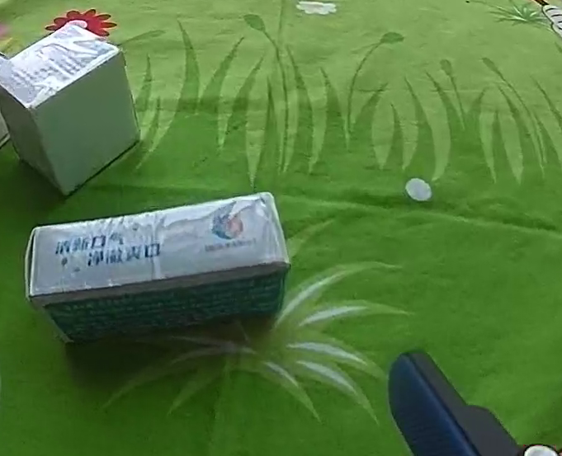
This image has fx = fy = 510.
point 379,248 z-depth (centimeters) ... 17.1
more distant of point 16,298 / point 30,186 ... point 30,186
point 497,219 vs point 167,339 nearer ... point 167,339
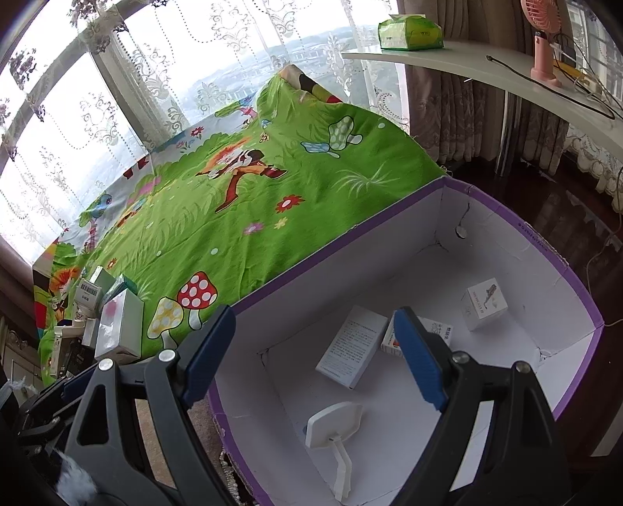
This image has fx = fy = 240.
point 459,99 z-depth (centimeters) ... 72.6
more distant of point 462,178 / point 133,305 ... point 462,178
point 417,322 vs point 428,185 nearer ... point 417,322
